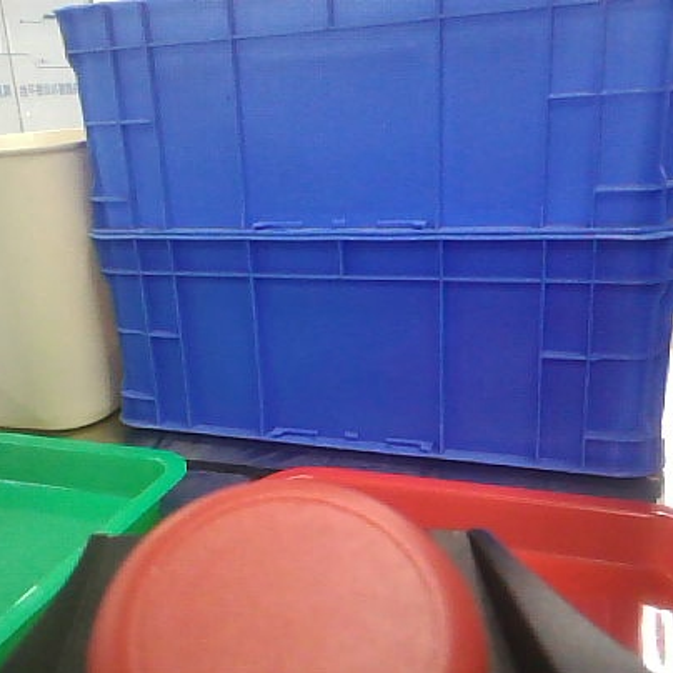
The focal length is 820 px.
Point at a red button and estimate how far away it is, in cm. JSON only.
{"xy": [289, 640], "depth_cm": 7.7}
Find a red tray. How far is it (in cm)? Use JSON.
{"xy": [650, 570], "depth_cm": 43.4}
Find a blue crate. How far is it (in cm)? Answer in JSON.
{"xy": [240, 115], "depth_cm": 56.0}
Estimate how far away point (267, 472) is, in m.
0.591
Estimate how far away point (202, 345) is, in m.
0.628
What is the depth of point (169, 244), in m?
0.606
